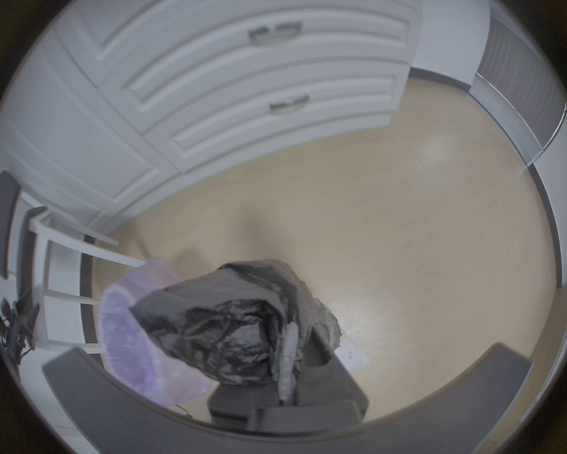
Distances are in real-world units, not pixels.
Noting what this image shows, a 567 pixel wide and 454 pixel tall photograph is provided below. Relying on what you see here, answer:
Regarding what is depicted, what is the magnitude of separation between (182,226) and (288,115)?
1.611 ft

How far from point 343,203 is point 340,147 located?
0.710ft

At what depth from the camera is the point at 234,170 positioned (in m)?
0.510

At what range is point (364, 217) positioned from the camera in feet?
1.240

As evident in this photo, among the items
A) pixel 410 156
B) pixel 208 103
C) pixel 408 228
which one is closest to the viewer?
pixel 208 103

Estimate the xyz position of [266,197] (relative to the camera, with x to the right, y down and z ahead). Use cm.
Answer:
(-5.0, -8.8, 45.0)

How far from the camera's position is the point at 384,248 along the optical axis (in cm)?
34.3

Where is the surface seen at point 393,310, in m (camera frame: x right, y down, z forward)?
(0.264, 0.199, 0.290)

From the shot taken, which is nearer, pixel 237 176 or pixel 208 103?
pixel 208 103

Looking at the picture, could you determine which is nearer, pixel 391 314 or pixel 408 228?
pixel 391 314

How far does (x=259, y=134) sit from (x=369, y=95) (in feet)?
1.198

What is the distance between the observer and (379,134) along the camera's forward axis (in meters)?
0.462

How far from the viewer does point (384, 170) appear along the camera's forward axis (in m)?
0.412

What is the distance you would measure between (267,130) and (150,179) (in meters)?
0.435

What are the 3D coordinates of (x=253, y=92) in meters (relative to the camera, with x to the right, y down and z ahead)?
(-0.071, -0.325, 0.293)

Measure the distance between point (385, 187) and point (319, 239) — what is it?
0.259 metres

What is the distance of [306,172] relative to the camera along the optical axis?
45.5cm

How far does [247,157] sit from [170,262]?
447 millimetres

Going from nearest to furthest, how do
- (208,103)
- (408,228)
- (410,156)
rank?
1. (208,103)
2. (408,228)
3. (410,156)

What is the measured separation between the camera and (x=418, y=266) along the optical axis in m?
0.309

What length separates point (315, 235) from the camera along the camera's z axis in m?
0.387

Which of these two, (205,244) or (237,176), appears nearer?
(205,244)

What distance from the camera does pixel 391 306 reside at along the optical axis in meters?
0.295
